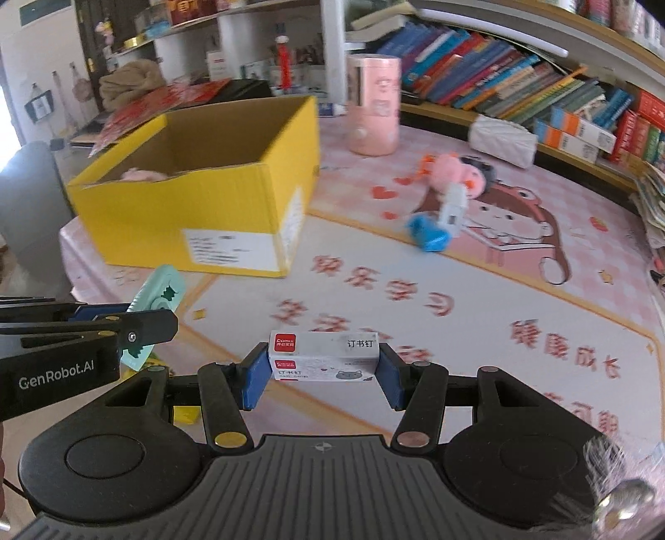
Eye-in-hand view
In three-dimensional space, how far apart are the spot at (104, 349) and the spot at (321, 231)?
10.6 inches
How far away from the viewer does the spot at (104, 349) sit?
3.8 inches
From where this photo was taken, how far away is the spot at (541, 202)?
14.9 inches
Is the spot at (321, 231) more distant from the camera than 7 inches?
yes
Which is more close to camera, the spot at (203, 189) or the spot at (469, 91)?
the spot at (203, 189)
